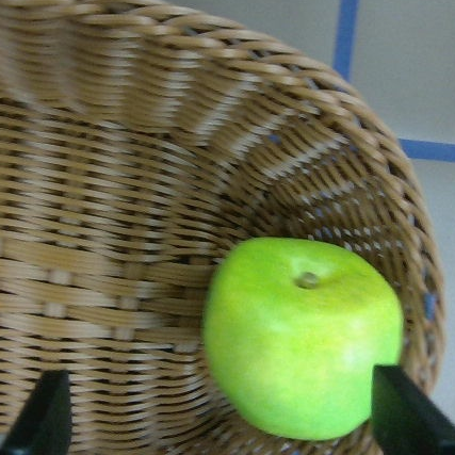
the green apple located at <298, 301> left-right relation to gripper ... right
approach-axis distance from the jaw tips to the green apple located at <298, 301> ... 0.036 m
